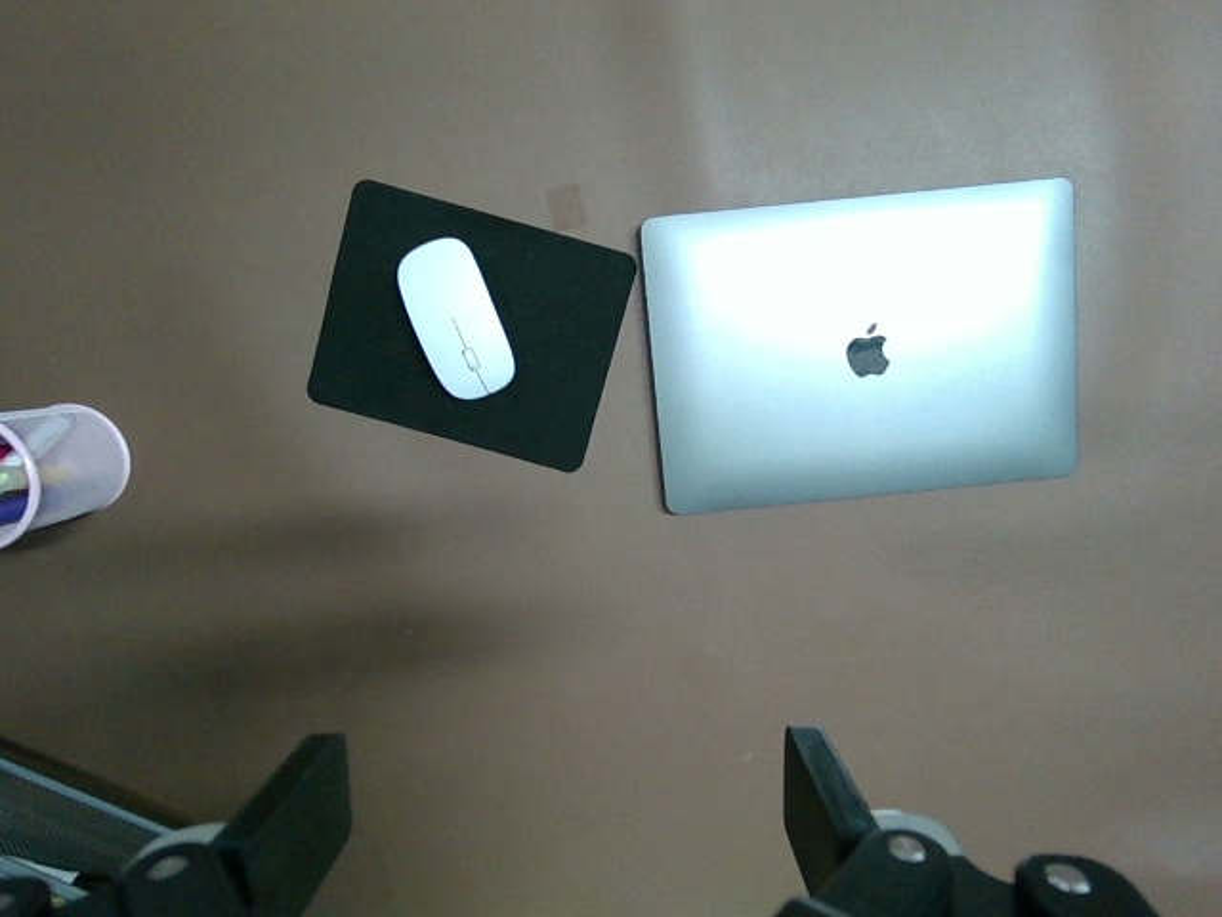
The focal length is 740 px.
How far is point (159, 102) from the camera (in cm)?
50.9
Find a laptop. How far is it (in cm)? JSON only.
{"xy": [867, 344], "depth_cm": 52.5}
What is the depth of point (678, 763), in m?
0.579
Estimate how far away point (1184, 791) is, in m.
0.581
